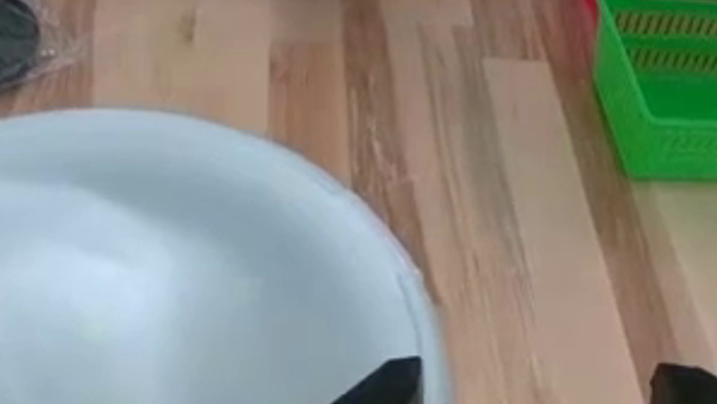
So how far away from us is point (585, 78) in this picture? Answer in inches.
19.6 in.
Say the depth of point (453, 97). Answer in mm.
473 mm.
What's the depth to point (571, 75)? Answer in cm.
49.8 cm.
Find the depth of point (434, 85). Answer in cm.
47.8 cm.
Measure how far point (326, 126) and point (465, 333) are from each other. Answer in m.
0.149 m.
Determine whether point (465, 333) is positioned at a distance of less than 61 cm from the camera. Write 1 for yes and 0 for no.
1
